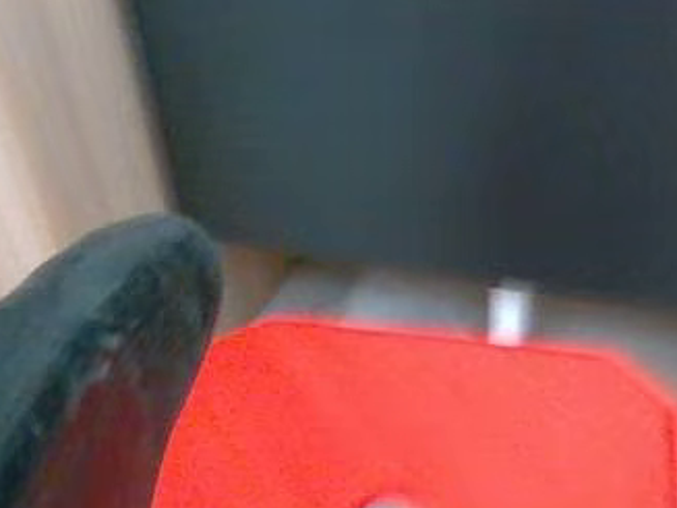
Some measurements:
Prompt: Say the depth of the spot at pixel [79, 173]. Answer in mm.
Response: approximately 808mm

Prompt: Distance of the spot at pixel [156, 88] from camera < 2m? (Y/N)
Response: Y

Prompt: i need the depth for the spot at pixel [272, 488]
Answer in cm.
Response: approximately 44.6cm

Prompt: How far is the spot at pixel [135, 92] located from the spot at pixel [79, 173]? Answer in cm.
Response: approximately 11.1cm

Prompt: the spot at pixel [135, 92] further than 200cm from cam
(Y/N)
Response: N

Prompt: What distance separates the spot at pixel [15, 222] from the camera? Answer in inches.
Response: approximately 30.2in

